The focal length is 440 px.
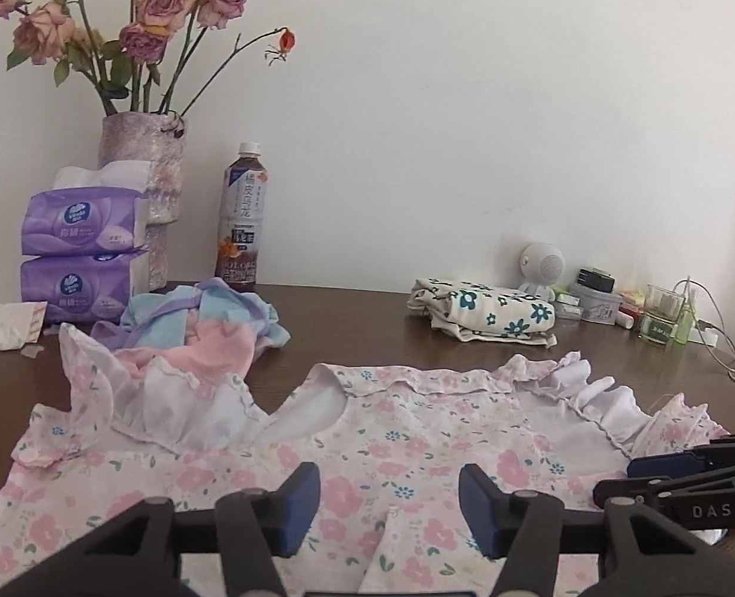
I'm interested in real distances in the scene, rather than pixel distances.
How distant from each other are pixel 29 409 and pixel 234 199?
1.329ft

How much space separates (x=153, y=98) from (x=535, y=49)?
66.0 centimetres

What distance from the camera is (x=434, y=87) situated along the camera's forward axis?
67.9cm

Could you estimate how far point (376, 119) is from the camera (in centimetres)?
67.0

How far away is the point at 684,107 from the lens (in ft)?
2.703

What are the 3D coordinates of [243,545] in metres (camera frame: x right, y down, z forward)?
(-0.025, 0.046, 0.073)

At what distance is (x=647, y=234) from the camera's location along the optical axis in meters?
0.877

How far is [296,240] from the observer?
687mm

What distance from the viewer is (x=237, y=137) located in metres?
0.620

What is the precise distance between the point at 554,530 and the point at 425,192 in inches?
27.15

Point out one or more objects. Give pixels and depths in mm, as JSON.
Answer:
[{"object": "dark wooden table", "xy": [360, 326], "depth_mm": 522}, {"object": "pink floral dress", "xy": [391, 443], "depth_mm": 273}]

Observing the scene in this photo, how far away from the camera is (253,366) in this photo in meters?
0.367

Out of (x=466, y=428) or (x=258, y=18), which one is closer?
(x=466, y=428)

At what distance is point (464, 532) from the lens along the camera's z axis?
0.630 ft

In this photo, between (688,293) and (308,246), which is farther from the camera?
(688,293)

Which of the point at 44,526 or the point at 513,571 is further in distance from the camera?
the point at 44,526

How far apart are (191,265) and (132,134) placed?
237 mm

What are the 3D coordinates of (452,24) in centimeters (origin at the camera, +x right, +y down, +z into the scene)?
(13.8, -48.8, 65.3)
